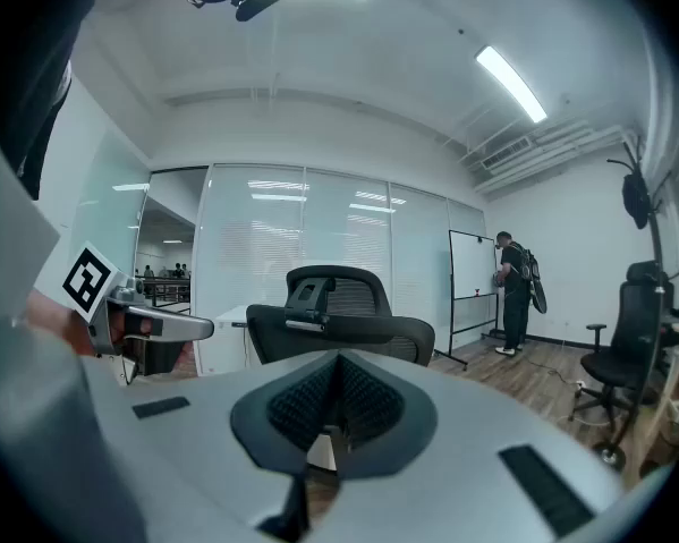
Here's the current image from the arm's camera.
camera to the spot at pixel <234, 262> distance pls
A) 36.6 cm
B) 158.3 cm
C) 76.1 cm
B
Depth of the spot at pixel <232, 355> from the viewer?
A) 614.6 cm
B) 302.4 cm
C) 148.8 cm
C
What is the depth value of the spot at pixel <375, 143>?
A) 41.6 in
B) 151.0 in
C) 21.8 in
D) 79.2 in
D
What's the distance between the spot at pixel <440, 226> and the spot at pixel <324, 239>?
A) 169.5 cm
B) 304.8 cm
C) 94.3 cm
A
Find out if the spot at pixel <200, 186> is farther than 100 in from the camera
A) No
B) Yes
A
